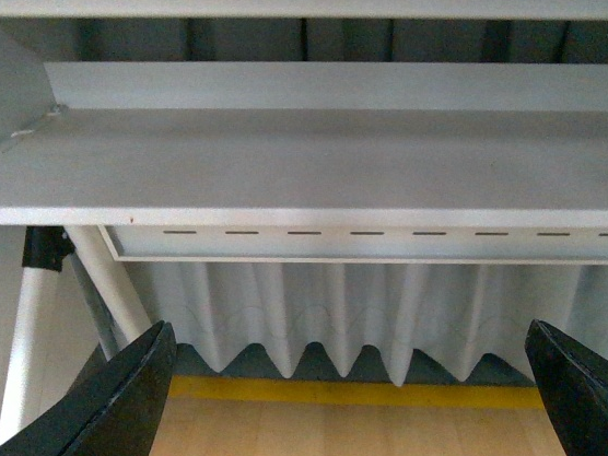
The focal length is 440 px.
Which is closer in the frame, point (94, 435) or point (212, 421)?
point (94, 435)

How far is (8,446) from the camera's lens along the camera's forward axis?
6.4cm

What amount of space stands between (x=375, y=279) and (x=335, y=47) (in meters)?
0.389

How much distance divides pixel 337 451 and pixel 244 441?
157 millimetres

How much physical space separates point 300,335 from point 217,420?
0.681 feet

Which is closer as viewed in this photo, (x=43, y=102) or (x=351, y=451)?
(x=43, y=102)

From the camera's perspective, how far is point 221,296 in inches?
30.20

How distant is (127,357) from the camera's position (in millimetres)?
84

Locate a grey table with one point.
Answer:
(305, 172)

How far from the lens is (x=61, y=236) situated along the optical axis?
0.569 metres

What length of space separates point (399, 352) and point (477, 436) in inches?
7.50

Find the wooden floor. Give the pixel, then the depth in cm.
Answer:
[349,445], 73.0 cm

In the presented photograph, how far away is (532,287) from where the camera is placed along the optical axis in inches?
30.11

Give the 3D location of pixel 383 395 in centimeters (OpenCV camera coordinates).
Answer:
(14.7, 31.1, 80.6)

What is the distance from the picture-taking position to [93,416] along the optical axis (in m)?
0.069

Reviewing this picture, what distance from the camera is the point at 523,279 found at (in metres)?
0.781

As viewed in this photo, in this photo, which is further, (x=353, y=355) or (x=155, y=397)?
(x=353, y=355)

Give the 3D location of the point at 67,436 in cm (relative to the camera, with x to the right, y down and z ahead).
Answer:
(-3.6, 3.1, 6.5)

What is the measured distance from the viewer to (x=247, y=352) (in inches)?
33.36
